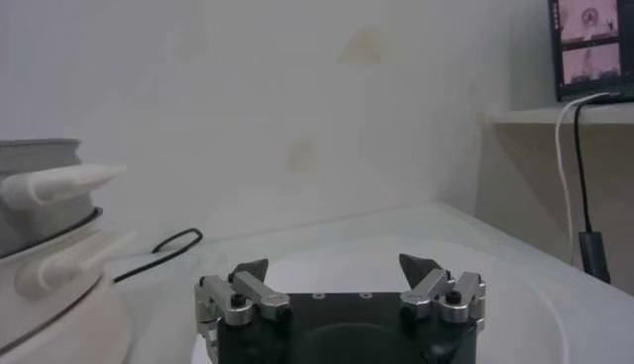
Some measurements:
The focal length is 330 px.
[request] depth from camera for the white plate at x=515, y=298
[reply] Roughly 0.286m from the viewpoint.
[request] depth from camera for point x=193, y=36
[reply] Roughly 0.579m from the viewpoint.
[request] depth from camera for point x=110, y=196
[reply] Roughly 0.611m from the viewpoint.
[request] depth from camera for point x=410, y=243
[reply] Roughly 0.424m from the viewpoint.
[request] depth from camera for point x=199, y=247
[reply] Roughly 0.618m from the viewpoint.
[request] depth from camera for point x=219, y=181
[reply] Roughly 0.631m from the viewpoint.
